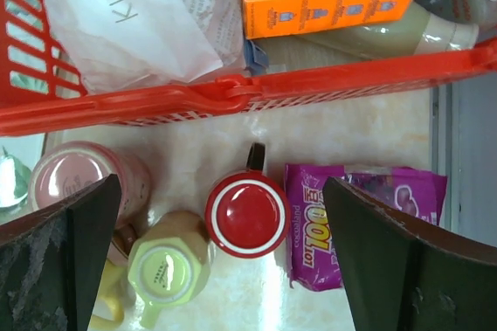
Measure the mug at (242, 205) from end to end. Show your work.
Actual span ~ 8.1 cm
Edges: (230, 175), (264, 254)
Apparent span = sqrt((264 - 230)**2 + (254 - 175)**2) = 86 px
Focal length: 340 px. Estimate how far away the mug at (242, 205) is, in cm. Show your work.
Distance = focal length * actual span / apparent span = 340 * 8.1 / 86 = 32.0 cm
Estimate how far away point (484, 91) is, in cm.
40.4
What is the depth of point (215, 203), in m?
0.32
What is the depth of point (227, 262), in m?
0.40
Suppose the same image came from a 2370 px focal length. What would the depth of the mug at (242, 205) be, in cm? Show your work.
Distance = focal length * actual span / apparent span = 2370 * 8.1 / 86 = 223.2 cm
